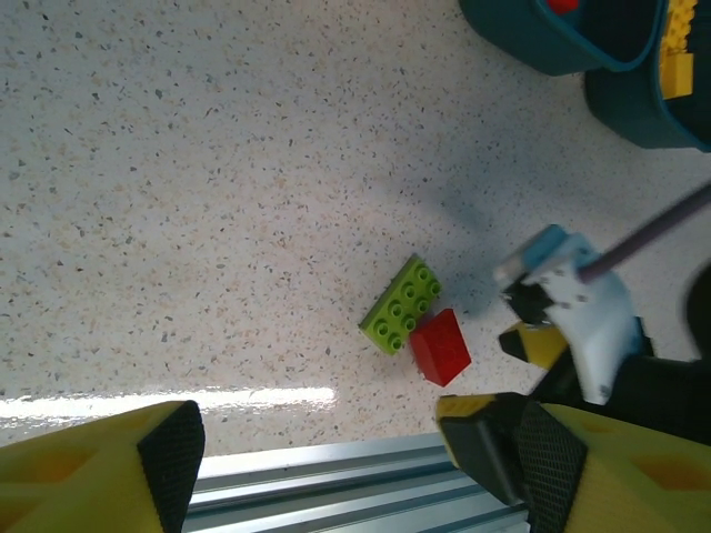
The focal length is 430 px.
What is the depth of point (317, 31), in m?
0.254
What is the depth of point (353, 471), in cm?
32.2
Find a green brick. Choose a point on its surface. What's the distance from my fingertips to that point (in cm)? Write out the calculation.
Where the fingertips would meet: pixel (361, 424), depth ≈ 9.3 cm
Green brick: pixel (389, 324), depth ≈ 29.1 cm
Ahead = object depth - fingertip depth = 29.1 - 9.3 = 19.8 cm
Right of the fingertips ≈ 2.2 cm
Down from the fingertips ≈ 0.5 cm
Distance = √(ahead² + right² + down²) = √(19.8² + 2.2² + 0.5²) = 19.9 cm
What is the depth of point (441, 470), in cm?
36.4
